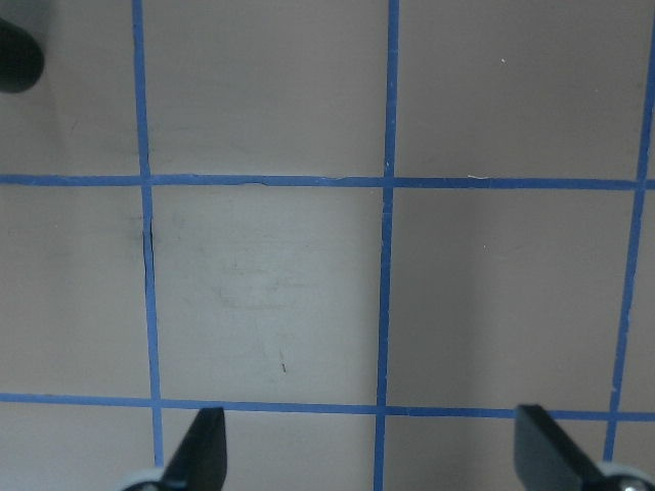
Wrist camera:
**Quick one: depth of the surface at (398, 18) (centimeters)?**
It's about 43.8 cm away.

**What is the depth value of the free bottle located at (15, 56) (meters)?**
Close to 0.421 m.

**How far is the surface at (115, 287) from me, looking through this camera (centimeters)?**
The camera is 49.0 cm from the surface at (115, 287).

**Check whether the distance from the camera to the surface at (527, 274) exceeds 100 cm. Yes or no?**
No.

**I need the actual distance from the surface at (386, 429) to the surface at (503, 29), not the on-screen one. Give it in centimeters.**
41.3 cm or so.

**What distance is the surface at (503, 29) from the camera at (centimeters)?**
43.7 cm.

